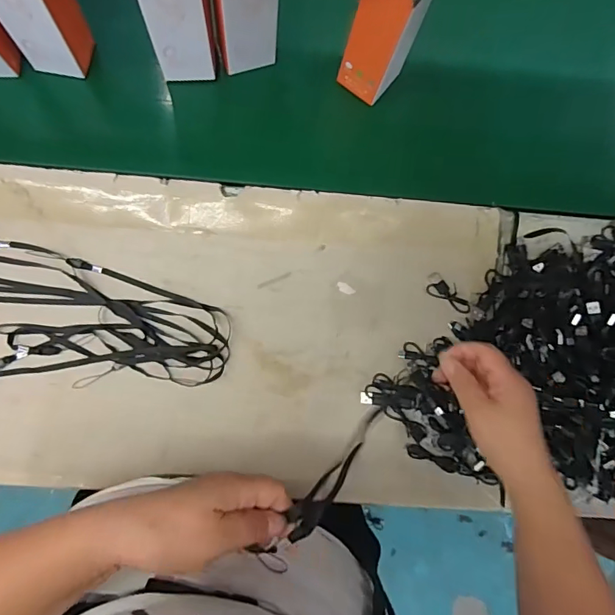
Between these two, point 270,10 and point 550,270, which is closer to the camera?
point 270,10

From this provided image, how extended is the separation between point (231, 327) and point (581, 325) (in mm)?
393

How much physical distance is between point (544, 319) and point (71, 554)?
19.71 inches

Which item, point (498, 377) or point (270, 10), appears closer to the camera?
point (498, 377)

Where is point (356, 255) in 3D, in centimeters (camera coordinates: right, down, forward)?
(5.7, -6.5, 57.2)

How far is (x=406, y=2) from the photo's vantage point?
41.4cm

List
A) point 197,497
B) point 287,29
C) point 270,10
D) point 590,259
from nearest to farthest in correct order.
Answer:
point 197,497, point 270,10, point 590,259, point 287,29

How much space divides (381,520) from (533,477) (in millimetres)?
978

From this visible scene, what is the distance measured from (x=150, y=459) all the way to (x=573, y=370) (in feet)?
1.521

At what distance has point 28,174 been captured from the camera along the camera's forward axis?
522 millimetres

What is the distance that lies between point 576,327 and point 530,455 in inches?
8.70

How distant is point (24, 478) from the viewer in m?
0.496

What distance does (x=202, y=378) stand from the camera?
0.531 metres

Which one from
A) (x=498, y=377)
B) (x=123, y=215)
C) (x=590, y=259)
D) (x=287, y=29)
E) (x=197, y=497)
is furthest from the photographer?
(x=287, y=29)

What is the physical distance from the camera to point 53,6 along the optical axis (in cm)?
44.5

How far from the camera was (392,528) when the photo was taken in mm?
1289

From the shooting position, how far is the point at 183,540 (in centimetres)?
29.9

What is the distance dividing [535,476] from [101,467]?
40.7cm

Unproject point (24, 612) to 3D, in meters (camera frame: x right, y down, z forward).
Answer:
(-0.161, 0.170, 0.282)

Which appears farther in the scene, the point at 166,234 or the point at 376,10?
the point at 166,234

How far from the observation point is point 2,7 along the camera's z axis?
1.430ft

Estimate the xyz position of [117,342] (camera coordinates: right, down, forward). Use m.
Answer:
(-0.212, 0.036, 0.527)

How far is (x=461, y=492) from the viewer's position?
55.7 cm
